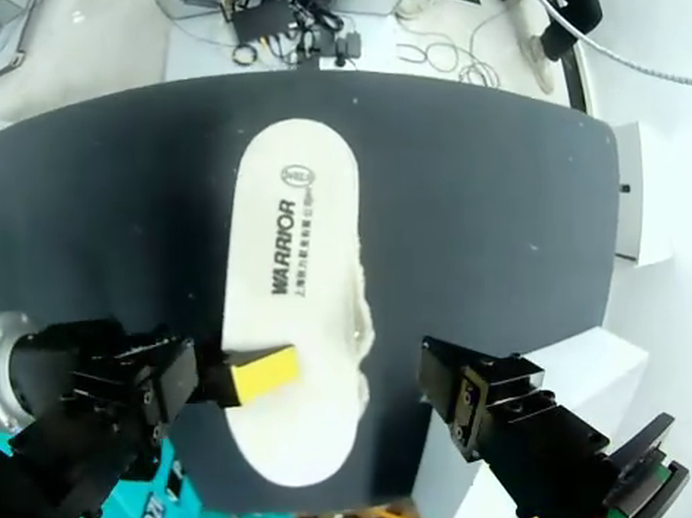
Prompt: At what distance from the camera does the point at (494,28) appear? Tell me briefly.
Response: I'd estimate 40.4 inches.

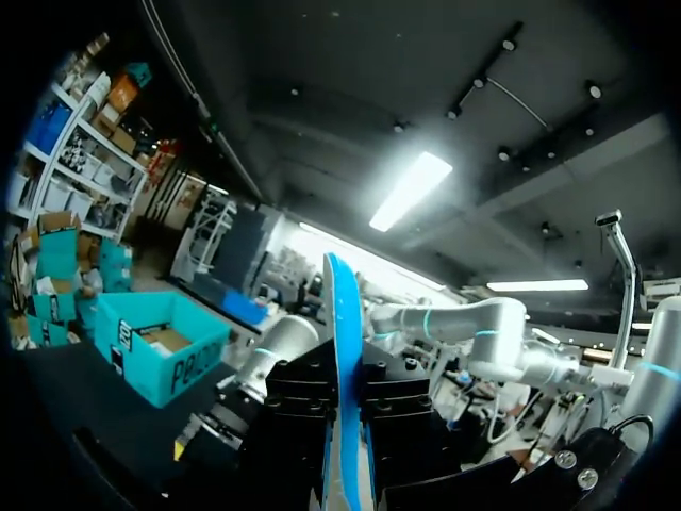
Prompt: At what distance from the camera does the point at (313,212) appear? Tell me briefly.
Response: I'd estimate 191.5 inches.

